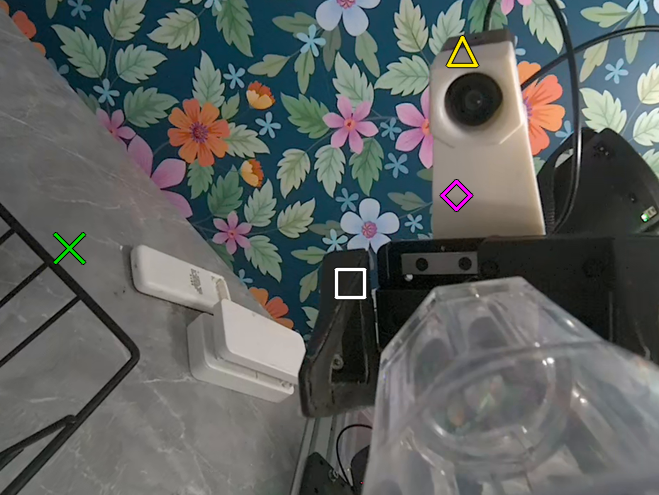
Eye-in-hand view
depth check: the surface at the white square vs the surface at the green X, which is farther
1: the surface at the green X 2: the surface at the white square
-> 1
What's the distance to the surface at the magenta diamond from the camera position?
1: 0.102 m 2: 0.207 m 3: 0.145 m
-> 2
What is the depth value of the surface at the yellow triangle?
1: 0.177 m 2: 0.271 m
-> 1
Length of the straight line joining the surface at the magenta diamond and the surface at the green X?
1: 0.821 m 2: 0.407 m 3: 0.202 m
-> 2
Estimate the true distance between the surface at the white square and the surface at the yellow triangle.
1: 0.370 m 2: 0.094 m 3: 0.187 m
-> 2
